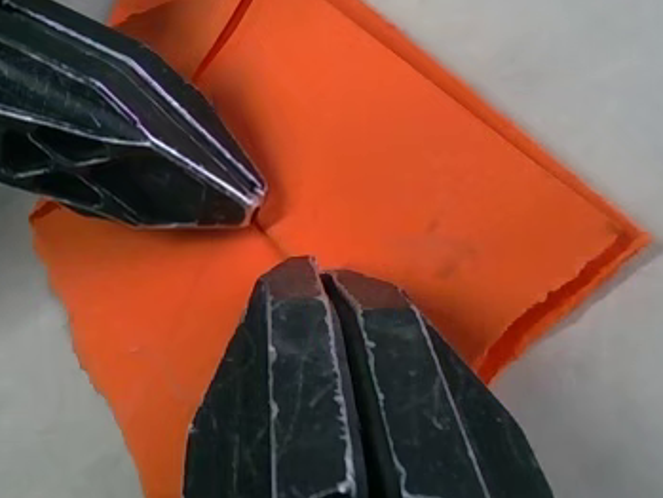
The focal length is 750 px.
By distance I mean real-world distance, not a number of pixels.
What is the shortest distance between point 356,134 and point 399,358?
0.186ft

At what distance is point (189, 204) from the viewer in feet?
0.382

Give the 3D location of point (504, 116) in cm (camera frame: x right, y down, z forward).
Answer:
(2.6, -2.0, 11.3)

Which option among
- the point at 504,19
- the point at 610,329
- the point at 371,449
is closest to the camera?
the point at 371,449

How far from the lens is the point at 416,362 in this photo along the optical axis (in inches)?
2.88

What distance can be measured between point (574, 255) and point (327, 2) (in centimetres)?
6.6

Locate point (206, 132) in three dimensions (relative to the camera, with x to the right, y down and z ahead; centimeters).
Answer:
(-1.9, -1.8, 11.3)

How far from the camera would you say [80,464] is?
115 millimetres

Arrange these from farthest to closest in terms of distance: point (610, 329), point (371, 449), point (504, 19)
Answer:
point (504, 19), point (610, 329), point (371, 449)

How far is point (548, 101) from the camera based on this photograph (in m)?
0.111

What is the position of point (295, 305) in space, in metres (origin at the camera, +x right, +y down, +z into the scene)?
(-0.004, 0.006, 0.080)

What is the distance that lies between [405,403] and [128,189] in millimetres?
64

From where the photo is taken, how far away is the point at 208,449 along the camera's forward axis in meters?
0.066

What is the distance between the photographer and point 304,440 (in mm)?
63

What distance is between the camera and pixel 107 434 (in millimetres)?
116

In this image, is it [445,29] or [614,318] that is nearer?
[614,318]

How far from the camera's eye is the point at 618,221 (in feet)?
0.332

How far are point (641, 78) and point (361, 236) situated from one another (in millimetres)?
46

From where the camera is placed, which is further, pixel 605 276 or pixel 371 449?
pixel 605 276

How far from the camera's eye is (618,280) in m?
0.098

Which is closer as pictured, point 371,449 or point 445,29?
point 371,449

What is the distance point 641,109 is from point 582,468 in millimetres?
50
